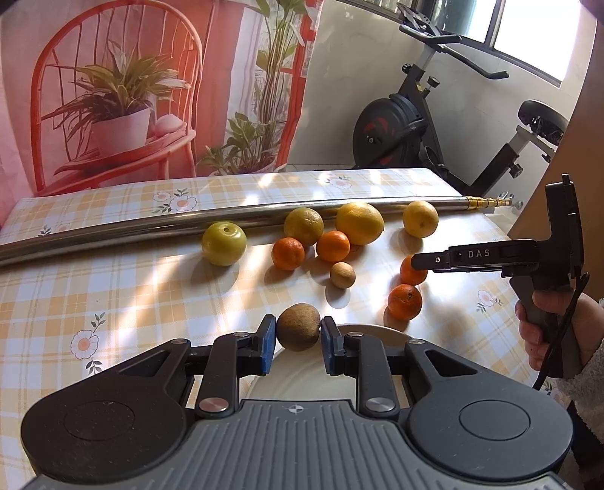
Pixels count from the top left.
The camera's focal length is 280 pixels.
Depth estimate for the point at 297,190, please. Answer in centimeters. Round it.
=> 44 centimeters
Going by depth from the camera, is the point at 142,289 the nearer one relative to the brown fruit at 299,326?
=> no
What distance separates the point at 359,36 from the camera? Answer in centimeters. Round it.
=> 111 centimeters
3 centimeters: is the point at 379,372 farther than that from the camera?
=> yes
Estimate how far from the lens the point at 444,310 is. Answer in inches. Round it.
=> 12 inches
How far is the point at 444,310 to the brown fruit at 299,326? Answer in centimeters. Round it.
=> 24 centimeters
